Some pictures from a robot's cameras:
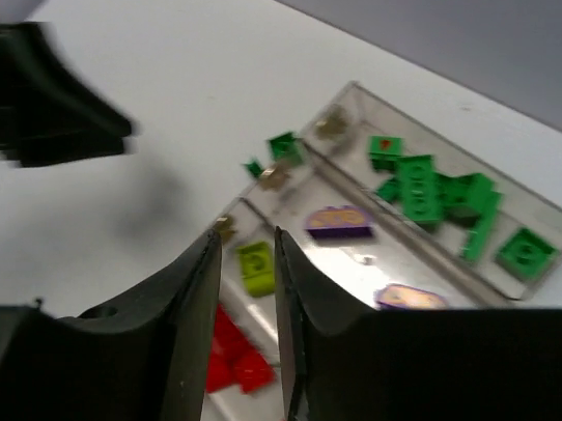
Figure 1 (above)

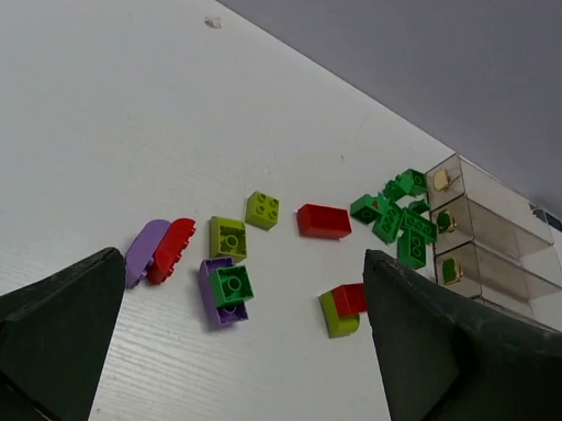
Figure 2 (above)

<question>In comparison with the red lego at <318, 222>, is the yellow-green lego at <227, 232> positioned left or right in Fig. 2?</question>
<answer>left</answer>
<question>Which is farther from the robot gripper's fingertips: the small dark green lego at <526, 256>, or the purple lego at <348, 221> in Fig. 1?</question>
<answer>small dark green lego</answer>
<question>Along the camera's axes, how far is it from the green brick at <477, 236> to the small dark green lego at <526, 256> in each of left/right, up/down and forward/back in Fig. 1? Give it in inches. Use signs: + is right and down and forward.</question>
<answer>[1.5, 0.6, -0.2]</answer>
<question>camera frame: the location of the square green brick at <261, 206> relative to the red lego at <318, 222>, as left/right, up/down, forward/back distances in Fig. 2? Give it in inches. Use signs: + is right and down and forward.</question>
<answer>[-2.6, -0.7, -1.3]</answer>
